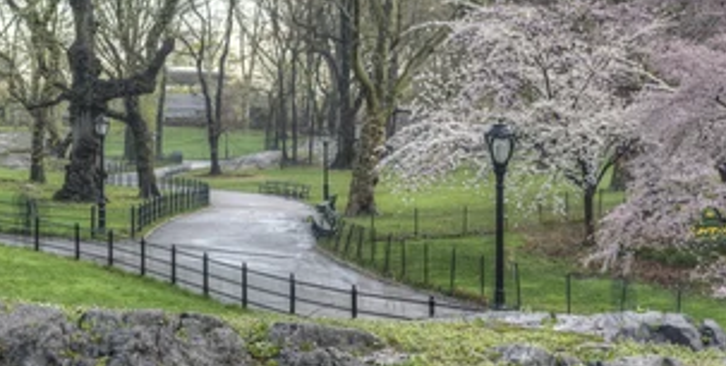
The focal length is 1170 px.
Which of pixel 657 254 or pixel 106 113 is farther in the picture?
pixel 106 113

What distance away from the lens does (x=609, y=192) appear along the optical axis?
51.9m

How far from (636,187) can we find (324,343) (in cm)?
2042

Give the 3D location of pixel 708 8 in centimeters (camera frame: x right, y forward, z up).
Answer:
(1078, 3594, 548)

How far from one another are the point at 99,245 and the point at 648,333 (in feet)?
66.3

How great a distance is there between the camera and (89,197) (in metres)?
44.7

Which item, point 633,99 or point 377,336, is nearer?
point 377,336

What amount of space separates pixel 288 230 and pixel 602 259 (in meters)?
13.3

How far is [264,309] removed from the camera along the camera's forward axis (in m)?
24.6

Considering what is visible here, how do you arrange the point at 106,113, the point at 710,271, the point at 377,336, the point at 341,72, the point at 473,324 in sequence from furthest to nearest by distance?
the point at 341,72 → the point at 106,113 → the point at 710,271 → the point at 473,324 → the point at 377,336

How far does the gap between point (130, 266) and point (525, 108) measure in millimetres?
13365

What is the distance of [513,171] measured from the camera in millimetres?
36555

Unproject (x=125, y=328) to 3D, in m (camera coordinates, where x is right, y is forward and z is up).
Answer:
(-2.25, 11.35, -1.39)

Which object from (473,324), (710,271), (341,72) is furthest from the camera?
(341,72)

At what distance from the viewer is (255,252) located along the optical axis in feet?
113

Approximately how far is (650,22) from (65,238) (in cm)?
1864

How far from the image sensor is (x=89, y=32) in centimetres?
4196

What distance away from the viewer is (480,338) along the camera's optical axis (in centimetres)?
1381

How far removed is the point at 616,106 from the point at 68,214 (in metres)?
18.9

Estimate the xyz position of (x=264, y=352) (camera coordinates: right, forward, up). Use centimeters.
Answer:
(-96, 1163, -168)

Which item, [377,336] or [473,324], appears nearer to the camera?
[377,336]

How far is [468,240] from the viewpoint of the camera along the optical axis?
125ft

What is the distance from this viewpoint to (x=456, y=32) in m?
37.5
